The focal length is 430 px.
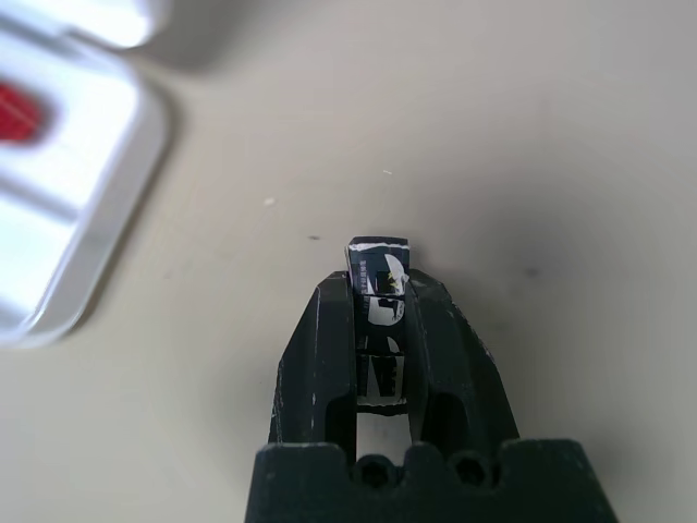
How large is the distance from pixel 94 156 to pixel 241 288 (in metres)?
0.061

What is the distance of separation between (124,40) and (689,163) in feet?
0.588

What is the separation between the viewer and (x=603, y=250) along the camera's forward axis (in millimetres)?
132

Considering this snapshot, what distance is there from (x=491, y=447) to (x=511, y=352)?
67 millimetres

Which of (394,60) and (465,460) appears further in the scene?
(394,60)

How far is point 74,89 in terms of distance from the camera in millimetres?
133

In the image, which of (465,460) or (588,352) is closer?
(465,460)

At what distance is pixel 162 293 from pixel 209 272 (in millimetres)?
15

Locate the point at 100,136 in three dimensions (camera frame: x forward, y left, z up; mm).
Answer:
(131, 75, 38)

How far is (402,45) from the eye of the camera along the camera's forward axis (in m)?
0.141

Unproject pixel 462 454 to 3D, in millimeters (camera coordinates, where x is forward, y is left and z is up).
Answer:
(62, -18, -28)

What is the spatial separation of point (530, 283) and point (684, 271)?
0.157 ft

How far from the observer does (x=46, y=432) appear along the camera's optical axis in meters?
0.124

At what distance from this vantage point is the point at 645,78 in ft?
0.456

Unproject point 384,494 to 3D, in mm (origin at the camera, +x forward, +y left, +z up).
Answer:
(56, -6, -31)

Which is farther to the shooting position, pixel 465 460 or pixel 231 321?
pixel 231 321

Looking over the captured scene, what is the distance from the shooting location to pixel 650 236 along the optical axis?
132 millimetres

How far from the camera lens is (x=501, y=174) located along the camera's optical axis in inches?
5.33

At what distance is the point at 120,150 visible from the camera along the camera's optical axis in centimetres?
13.1

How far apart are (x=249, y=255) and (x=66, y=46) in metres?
0.087

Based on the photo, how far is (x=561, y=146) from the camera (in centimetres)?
13.6
